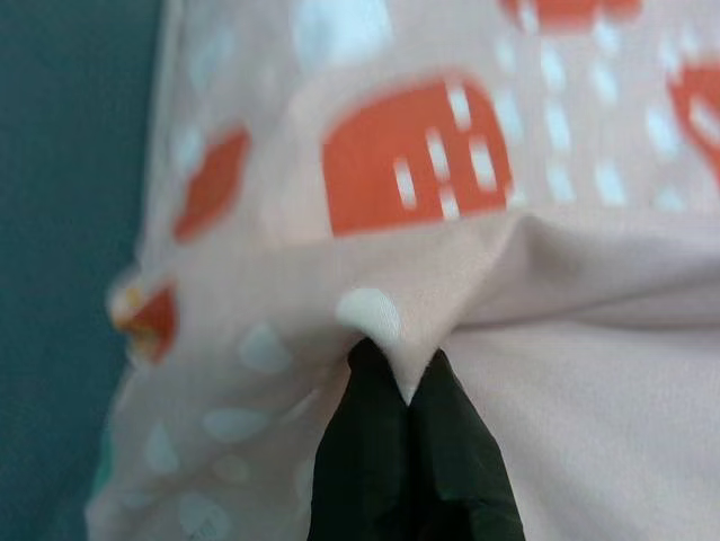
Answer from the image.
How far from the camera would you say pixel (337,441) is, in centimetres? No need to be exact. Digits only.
7
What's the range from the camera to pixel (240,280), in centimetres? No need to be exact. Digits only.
11
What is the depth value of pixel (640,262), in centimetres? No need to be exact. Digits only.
9
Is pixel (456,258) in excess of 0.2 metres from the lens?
No
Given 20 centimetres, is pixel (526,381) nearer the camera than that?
Yes
